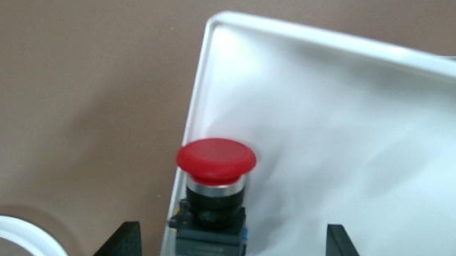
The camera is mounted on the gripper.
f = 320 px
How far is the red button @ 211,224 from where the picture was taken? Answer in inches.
7.0 in
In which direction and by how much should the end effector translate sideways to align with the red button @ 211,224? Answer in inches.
0.6 in to the left
